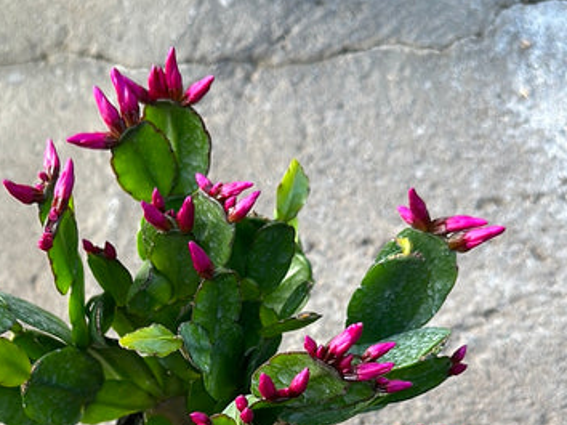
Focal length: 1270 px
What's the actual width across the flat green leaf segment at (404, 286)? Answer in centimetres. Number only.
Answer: 2.7
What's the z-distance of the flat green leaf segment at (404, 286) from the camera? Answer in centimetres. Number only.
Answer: 44.6
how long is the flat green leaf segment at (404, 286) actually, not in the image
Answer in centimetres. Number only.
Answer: 4.6
